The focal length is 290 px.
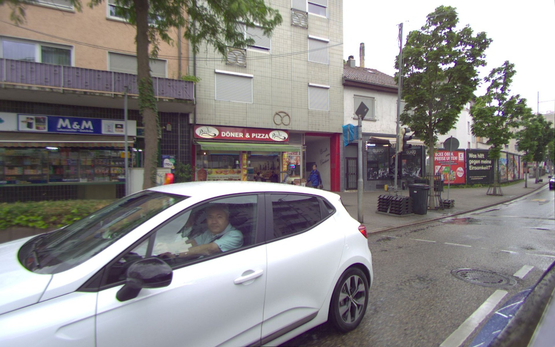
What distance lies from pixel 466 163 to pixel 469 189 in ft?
12.2

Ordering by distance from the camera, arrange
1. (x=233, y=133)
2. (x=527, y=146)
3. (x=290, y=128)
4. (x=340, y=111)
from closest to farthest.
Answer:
(x=233, y=133)
(x=290, y=128)
(x=340, y=111)
(x=527, y=146)

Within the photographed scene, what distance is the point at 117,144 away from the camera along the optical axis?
1174cm

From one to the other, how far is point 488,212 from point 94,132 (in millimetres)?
16428

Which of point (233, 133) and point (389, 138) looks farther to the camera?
point (389, 138)

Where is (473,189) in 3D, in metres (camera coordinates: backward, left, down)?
(-20.29, -14.15, 1.32)

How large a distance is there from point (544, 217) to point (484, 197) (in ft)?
22.1

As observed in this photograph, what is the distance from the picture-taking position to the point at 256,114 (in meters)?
15.6

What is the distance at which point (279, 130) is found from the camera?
53.3ft

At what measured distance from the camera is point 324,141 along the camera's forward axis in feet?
65.0

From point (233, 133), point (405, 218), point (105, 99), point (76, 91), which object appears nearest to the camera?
point (405, 218)

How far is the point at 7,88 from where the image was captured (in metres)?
10.4

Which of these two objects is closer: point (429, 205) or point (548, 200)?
point (429, 205)

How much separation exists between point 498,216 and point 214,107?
496 inches

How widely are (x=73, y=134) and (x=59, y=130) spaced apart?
1.57 feet

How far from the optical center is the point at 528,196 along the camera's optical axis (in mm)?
17377

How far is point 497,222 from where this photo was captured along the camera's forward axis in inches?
342

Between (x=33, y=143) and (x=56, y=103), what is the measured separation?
2315 millimetres

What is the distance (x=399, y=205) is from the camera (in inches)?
385

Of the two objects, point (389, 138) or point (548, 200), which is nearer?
point (548, 200)

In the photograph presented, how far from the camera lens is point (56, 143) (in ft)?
35.7

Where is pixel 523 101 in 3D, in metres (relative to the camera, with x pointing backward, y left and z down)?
(-16.55, -14.38, -3.80)

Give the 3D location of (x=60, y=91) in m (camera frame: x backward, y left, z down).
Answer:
(-10.91, 8.11, -2.88)
